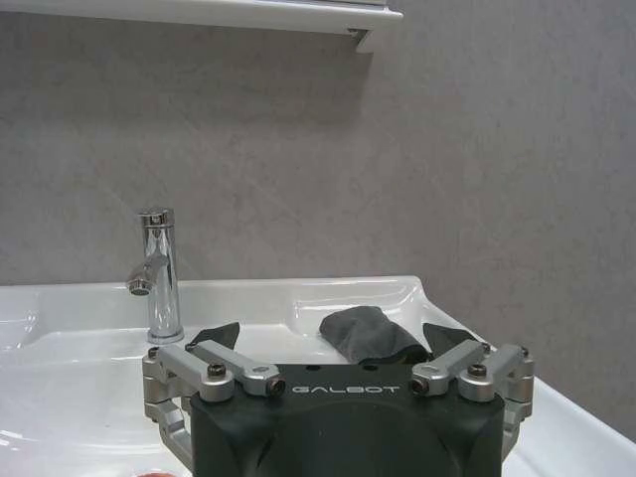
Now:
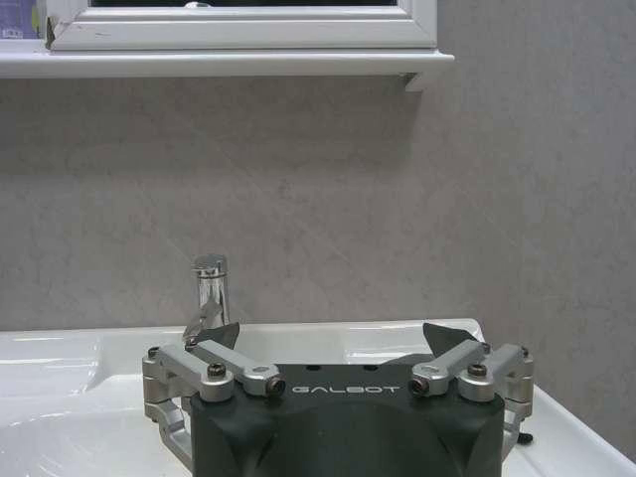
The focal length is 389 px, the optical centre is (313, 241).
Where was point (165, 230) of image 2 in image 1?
[108, 182]
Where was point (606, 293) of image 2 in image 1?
[534, 254]
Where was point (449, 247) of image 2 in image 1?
[395, 208]
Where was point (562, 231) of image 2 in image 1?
[498, 195]
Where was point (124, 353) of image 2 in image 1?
[65, 308]
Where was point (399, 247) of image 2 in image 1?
[348, 206]
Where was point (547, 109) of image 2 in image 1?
[488, 78]
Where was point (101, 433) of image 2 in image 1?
[38, 385]
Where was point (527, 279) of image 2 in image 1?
[465, 240]
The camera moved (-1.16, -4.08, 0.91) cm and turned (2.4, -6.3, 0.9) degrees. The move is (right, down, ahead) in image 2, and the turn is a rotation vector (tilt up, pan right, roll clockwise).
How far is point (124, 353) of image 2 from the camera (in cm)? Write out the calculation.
Same point in image 1: (65, 308)
Lens distortion: small
With the camera's turn undone = (65, 308) rotated by (-2.4, 6.3, -0.9) degrees = (121, 324)
Parallax in y = 324 - 353 = -29 px
Pixels from centre = 324 - 241 = 83 px
Depth = (focal length * move down - pixels from centre * move ahead) / parallax = (389 * (-4.08) - 83 * 0.91) / (-29) = (-1587.12 - 75.53) / (-29) = -1662.65 / (-29) = 57.3 cm
